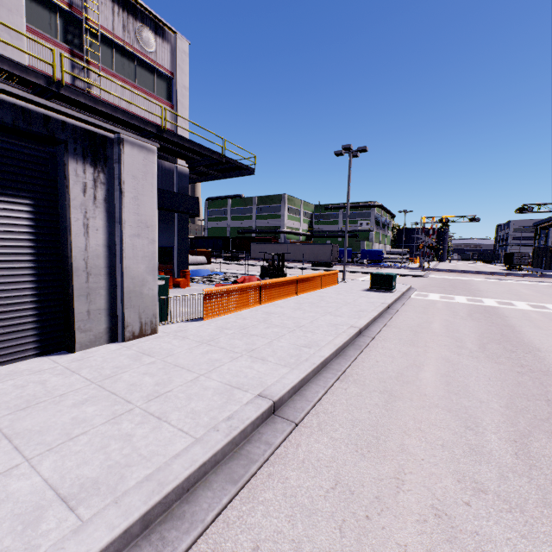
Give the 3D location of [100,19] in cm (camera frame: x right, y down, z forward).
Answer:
(-827, -1209, 1301)

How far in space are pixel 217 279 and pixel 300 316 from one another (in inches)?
444

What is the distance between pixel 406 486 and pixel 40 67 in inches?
692

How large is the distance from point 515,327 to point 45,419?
13.8 metres

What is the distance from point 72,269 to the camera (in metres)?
5.79

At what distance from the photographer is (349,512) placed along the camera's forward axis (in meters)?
2.79

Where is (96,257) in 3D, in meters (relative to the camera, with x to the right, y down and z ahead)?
(-4.05, -0.42, 6.21)

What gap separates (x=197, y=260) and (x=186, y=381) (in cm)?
2028

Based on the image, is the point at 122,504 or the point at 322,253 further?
the point at 322,253

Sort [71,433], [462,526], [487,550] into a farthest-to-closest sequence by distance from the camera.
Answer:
[71,433] > [462,526] > [487,550]

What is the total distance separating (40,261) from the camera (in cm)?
560

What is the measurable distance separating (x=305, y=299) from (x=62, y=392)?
10.2 metres

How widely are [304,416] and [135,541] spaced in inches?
101

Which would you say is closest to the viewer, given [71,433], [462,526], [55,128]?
[462,526]

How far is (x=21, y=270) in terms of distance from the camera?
211 inches

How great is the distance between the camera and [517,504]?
2930 mm

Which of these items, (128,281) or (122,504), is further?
(128,281)

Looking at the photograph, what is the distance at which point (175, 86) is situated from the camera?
16562 mm

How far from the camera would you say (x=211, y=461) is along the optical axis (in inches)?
124

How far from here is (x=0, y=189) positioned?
198 inches

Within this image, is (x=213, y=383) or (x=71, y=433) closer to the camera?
(x=71, y=433)

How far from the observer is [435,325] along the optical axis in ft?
33.7

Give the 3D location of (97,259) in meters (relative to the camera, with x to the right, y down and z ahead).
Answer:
(-4.04, -0.38, 6.23)
